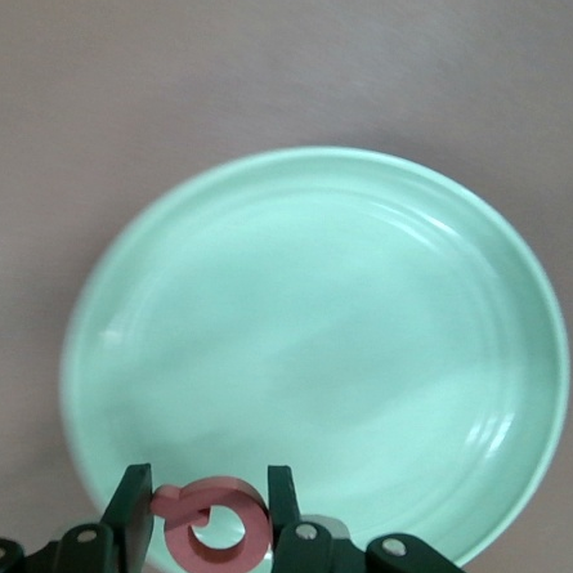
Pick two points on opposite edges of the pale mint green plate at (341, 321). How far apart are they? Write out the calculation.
True span ≈ 19.2 cm
Edge pixels: (76, 306), (568, 382)
Apparent span = √((568 − 76)² + (382 − 306)²) = 498 px
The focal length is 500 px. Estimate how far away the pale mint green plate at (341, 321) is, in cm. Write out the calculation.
Distance = focal length × true span / apparent span = 500 × 19.2 / 498 = 19.3 cm
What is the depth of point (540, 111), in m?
0.192
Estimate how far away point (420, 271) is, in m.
0.205
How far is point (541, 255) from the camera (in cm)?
20.6
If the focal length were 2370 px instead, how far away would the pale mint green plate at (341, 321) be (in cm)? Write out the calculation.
Distance = focal length × true span / apparent span = 2370 × 19.2 / 498 = 91.4 cm
